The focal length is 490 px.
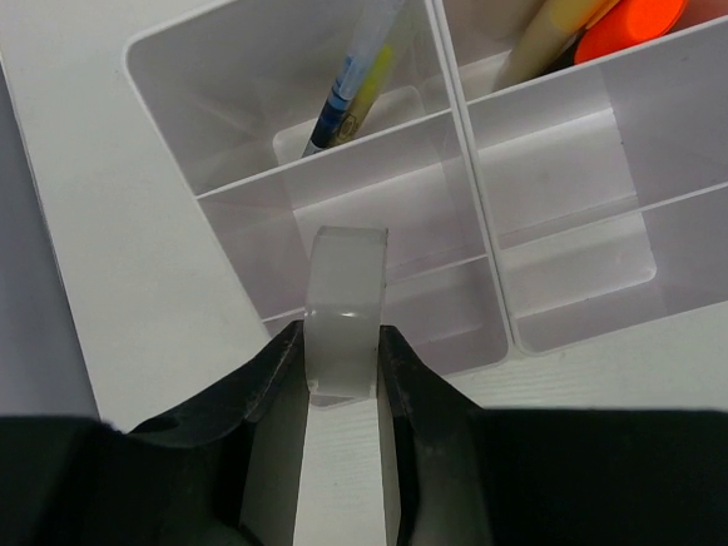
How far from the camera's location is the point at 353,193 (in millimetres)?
275

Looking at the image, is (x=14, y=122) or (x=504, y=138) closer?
(x=504, y=138)

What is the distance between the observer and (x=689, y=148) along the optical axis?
199mm

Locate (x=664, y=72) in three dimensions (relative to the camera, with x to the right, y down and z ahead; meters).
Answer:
(0.117, -0.078, 0.189)

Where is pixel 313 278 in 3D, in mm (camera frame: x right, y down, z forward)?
(-13, 2, 132)

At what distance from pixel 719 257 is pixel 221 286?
25.0 centimetres

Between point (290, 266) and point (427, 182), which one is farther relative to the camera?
point (427, 182)

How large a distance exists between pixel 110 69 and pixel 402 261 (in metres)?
0.21

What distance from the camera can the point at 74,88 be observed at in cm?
29.3

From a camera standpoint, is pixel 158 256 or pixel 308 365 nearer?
pixel 308 365

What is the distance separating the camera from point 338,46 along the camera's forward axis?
0.19 metres

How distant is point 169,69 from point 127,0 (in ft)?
0.54

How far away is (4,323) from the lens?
0.960 ft

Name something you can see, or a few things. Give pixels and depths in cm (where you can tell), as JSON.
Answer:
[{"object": "white organizer tray", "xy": [469, 120]}, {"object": "blue band", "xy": [350, 75]}, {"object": "orange-black marker", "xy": [638, 8], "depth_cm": 15.3}, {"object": "clear tape ring", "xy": [346, 284]}, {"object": "yellow stick", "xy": [556, 21], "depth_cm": 17.8}]

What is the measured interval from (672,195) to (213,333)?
0.25m

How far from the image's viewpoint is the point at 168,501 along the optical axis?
0.05 meters

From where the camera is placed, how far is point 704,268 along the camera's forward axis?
0.695 ft

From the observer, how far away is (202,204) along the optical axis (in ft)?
0.58
